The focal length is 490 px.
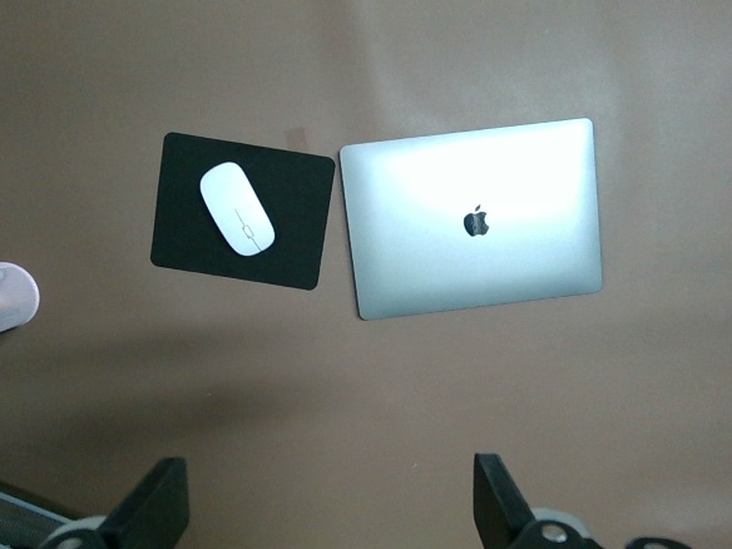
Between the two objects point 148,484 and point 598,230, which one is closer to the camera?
point 148,484

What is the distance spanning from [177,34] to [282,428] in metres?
0.495

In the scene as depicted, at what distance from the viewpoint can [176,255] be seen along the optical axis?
0.595m

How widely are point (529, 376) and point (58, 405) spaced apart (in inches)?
23.80

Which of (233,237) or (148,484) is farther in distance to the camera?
(233,237)

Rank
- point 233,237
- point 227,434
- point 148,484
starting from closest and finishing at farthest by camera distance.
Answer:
point 148,484 → point 233,237 → point 227,434

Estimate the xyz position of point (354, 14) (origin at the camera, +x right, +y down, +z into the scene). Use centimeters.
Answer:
(-1.4, -30.3, 56.8)

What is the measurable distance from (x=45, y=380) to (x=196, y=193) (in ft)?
1.017

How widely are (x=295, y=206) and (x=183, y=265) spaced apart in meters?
0.156

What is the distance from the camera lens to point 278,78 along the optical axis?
1.885 ft

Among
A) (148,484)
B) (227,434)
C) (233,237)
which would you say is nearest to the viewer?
(148,484)

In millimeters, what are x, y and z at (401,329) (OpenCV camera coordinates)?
(45, 68, 608)

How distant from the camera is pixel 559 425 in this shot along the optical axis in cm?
62.4

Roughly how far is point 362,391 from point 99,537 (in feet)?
1.715

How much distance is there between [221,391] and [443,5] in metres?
0.540

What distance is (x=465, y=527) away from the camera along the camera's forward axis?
0.637 meters

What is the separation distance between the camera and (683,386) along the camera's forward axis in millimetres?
621

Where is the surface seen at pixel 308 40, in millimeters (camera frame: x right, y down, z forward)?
(-67, -274, 571)

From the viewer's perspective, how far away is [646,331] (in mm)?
613

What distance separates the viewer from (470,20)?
22.47 inches

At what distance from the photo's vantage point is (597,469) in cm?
63.1

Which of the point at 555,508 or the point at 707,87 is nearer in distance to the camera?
the point at 707,87

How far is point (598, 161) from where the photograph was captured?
23.19 inches
